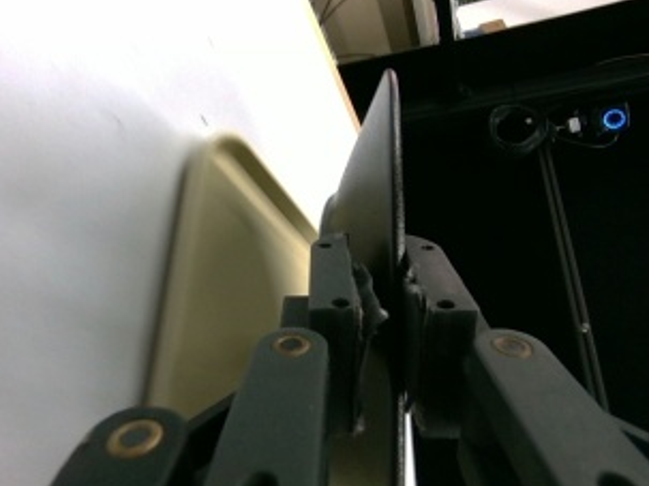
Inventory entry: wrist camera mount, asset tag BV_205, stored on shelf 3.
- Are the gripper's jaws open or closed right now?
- Closed on a dark, flat object
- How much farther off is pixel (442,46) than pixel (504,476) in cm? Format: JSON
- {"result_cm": 150.3}
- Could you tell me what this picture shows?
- A dark robot gripper holds a thin, dark, flat object beside a beige tray on a white surface, with a black background and a device with a glowing blue ring.
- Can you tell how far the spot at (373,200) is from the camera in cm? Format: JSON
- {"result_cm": 13.0}
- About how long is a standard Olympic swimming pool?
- An Olympic swimming pool is 50 metres long.
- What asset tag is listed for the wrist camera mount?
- The wrist camera mount's asset tag is BV_205.
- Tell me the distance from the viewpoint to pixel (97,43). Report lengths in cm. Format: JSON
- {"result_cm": 16.6}
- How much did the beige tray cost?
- Can't tell from the photo
